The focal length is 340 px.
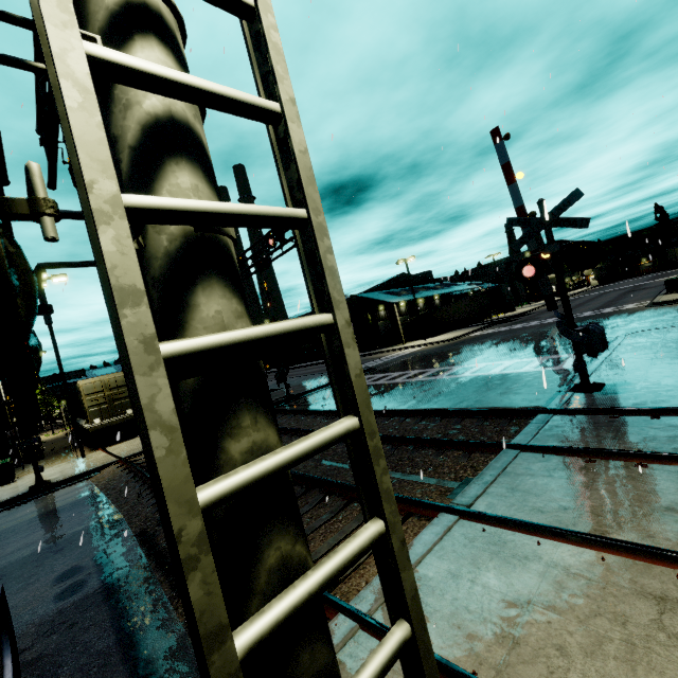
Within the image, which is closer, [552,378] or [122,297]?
[122,297]

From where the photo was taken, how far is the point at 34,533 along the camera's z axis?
30.6 ft

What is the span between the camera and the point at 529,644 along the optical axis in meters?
2.89

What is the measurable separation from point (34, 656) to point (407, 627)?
6.21 m

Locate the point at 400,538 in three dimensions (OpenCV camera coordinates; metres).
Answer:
(0.27, 0.88, 1.50)

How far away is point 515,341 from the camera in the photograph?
22938 mm

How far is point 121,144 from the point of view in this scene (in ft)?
4.66

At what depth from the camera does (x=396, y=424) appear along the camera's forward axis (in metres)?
10.6

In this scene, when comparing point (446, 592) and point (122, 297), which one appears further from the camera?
point (446, 592)

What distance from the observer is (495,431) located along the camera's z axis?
7973 millimetres

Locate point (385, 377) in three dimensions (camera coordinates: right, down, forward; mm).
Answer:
(2914, 2445, 21438)

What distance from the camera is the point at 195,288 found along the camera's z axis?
142 cm

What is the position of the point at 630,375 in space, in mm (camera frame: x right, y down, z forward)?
(7930, 993, 9211)

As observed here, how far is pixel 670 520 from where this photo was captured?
12.7 feet

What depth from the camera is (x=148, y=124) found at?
55.5 inches

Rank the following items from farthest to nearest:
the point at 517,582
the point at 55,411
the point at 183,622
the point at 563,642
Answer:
the point at 55,411
the point at 183,622
the point at 517,582
the point at 563,642

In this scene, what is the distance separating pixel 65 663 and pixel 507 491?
21.1ft

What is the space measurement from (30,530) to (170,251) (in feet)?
42.4

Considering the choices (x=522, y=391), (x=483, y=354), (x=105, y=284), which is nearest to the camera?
(x=105, y=284)

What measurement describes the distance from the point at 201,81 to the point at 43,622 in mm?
7882

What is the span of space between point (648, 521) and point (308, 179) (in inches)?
207

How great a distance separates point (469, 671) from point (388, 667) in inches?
85.6

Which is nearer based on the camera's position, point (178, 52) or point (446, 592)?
point (178, 52)
